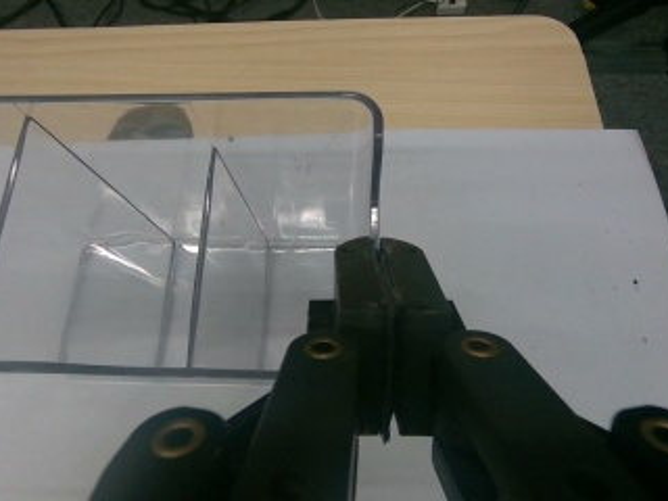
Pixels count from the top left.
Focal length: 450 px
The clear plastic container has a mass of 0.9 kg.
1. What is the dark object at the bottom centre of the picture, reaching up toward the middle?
A black robotic gripper
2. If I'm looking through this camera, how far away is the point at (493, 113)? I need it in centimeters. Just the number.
24.6
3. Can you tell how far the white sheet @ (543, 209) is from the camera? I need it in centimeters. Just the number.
20.3
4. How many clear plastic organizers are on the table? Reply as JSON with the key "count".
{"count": 1}
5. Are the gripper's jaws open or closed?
The gripper's jaws are closed around the edge of the clear container.
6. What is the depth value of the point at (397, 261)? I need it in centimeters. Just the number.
9.6
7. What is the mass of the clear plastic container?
0.9 kg
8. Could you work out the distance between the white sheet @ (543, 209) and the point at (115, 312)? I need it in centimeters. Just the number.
19.4
